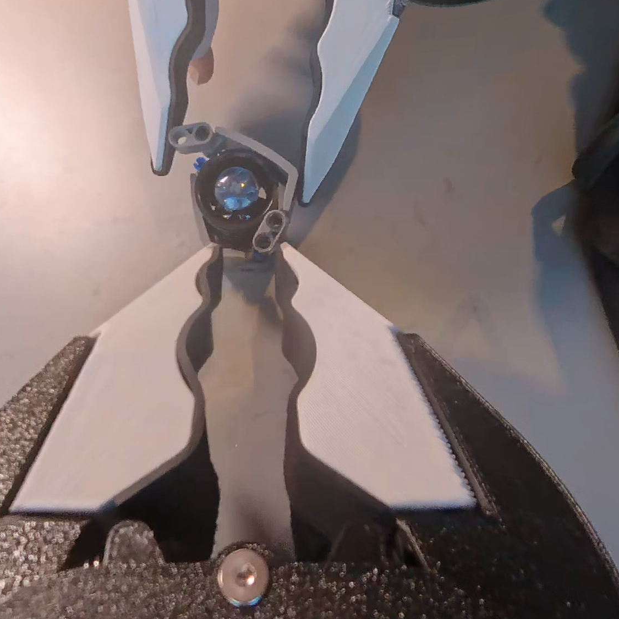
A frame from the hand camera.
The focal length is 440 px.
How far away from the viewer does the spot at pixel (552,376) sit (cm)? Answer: Roughly 17.8 centimetres.
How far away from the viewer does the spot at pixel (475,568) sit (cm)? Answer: Roughly 6.1 centimetres.
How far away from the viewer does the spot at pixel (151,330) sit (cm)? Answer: Roughly 9.4 centimetres.
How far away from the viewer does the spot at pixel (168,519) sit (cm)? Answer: Roughly 7.0 centimetres.
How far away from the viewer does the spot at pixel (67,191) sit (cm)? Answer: Roughly 18.9 centimetres.
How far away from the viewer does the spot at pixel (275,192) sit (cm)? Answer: Roughly 15.4 centimetres.
